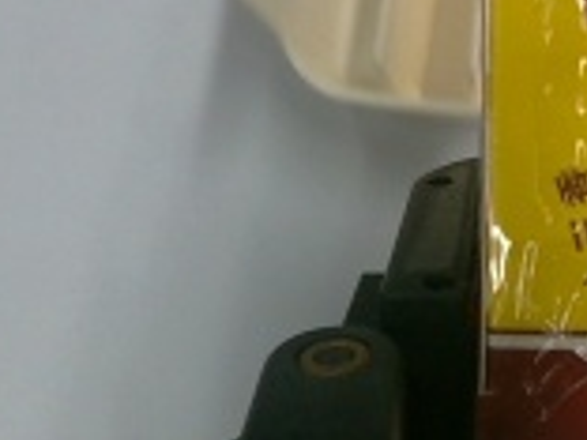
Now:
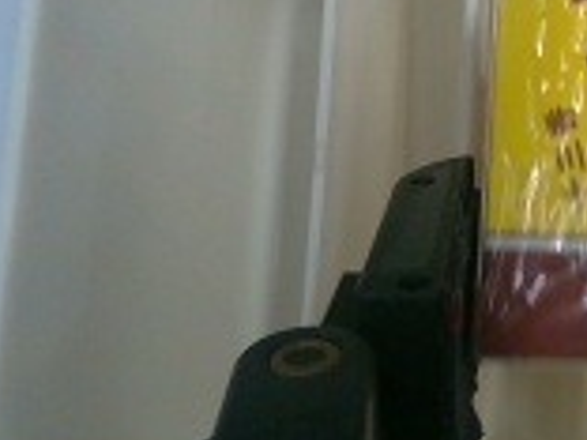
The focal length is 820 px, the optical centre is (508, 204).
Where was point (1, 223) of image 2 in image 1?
out of view
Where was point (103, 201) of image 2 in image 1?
out of view
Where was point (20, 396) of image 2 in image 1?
out of view
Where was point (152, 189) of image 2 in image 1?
out of view
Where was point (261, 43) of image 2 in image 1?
out of view
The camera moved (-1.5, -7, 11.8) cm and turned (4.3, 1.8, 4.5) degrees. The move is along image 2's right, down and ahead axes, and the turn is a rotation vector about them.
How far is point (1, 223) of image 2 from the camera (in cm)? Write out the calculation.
Match in image 1: out of view, so can't triangulate
Depth by eye ~ 11.6 cm
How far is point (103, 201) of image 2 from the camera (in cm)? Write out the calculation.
Match in image 1: out of view, so can't triangulate
Depth by eye ~ 13.3 cm
